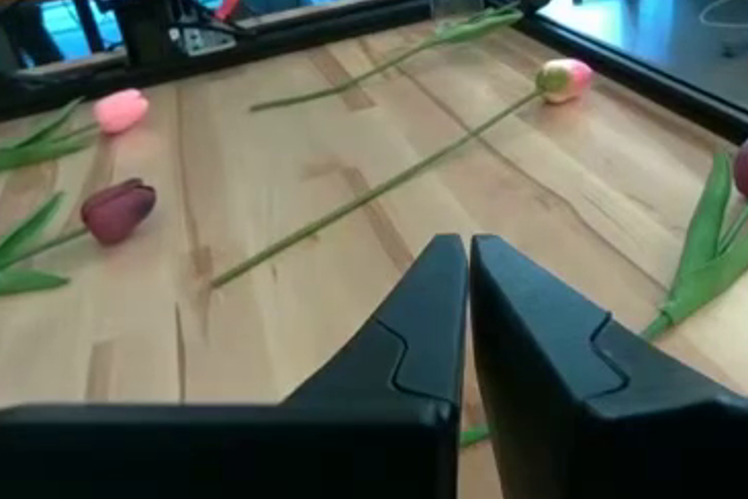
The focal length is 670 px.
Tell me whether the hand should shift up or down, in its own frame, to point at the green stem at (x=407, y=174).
Down
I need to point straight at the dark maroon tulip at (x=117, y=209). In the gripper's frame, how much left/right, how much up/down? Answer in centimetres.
Left: 20.1 cm / down: 12.5 cm
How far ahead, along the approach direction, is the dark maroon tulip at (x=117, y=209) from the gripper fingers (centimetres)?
28.7 cm
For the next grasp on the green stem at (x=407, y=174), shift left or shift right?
Left
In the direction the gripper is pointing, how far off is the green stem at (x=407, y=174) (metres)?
0.328 m
